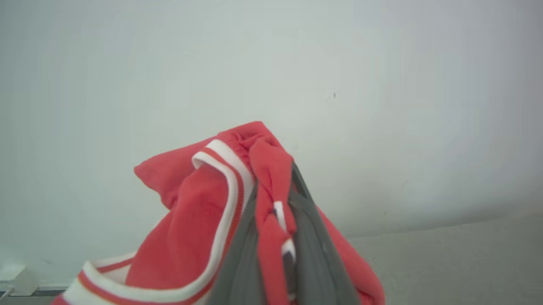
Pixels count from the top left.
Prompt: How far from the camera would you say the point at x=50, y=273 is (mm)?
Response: Looks like 557 millimeters.

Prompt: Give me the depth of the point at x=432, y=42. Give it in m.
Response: Approximately 0.369 meters.

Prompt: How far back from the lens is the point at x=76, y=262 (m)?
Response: Approximately 0.541 meters.

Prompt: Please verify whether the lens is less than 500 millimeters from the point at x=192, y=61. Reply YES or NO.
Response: YES.

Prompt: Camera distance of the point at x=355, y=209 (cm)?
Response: 51.8 centimeters.

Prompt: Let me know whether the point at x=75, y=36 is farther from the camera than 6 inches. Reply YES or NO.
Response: YES.

